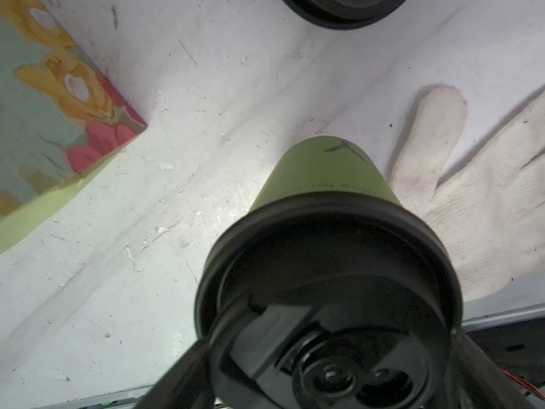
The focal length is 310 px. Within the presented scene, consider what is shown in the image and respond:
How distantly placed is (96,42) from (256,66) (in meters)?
0.087

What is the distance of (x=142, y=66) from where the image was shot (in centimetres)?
18.4

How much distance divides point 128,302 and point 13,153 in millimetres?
165

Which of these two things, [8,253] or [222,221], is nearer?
[222,221]

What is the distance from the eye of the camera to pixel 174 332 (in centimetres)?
28.2

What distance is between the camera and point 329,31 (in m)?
0.157

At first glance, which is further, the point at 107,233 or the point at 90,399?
the point at 90,399

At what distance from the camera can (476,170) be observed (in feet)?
0.559

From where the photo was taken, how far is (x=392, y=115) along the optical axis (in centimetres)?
17.2

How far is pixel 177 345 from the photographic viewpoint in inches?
11.41

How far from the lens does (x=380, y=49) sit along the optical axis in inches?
6.16

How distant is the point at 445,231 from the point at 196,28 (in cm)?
19.1

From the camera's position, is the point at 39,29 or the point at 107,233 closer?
the point at 39,29

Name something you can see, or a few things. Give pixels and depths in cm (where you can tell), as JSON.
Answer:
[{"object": "glossy black lid", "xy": [322, 262]}, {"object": "knit glove", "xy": [502, 196], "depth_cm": 17.6}]

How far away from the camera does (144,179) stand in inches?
8.59

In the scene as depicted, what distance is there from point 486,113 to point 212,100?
0.538 feet

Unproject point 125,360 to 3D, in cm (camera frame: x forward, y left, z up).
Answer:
(30.6, 12.2, -12.4)

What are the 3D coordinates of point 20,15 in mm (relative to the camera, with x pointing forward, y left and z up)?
(165, 118, 86)
